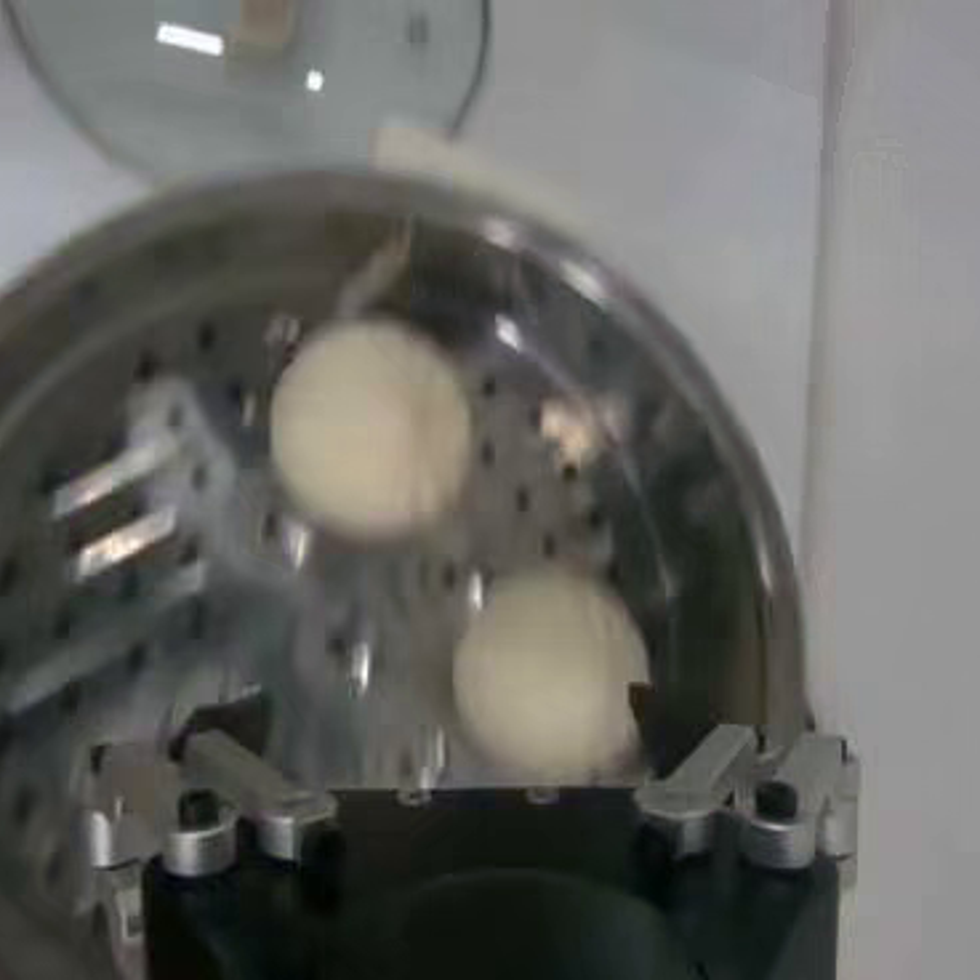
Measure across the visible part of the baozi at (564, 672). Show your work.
Actual span ≈ 7.0 cm
Edges: (454, 672), (648, 672)
Span in pixels = 648 - 454 = 194 px
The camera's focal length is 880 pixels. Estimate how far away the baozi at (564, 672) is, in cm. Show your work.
Distance = focal length · actual span / span in pixels = 880 · 7.0 / 194 = 31.8 cm
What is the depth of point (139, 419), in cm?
32.1
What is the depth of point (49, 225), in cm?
46.8
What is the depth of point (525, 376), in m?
0.358
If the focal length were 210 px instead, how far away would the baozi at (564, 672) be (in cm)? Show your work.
Distance = focal length · actual span / span in pixels = 210 · 7.0 / 194 = 7.6 cm
